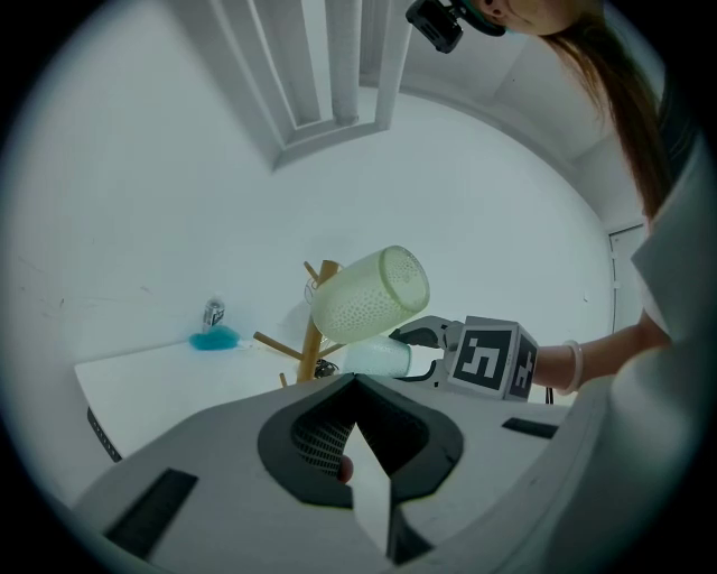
If you stretched a string from the spot at pixel (368,321) straight to the spot at pixel (480,230), how long would it be? No need to be exact.
Answer:
roughly 85 centimetres
Find the depth of the spot at pixel (409,276). No need to be exact.
Answer:
The camera is 12 centimetres from the spot at pixel (409,276).
closest to cam between the spot at pixel (392,276) and the spot at pixel (347,366)?
Answer:
Closer: the spot at pixel (392,276)
Distance of the spot at pixel (480,230) from the lens? No need to be exact.
Answer:
Close to 69 centimetres.
Along the viewing direction, how far away is the spot at pixel (368,321)? No need to be exact.
Answer:
13 centimetres.
please estimate depth for the spot at pixel (275,163)
No need to be exact.
Answer:
Approximately 71 centimetres.
